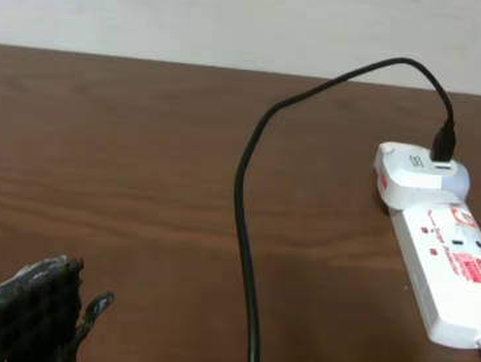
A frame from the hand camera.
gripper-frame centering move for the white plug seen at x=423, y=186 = right: 0.113 meters, then down: 0.106 meters
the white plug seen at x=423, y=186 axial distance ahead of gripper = 0.224 meters
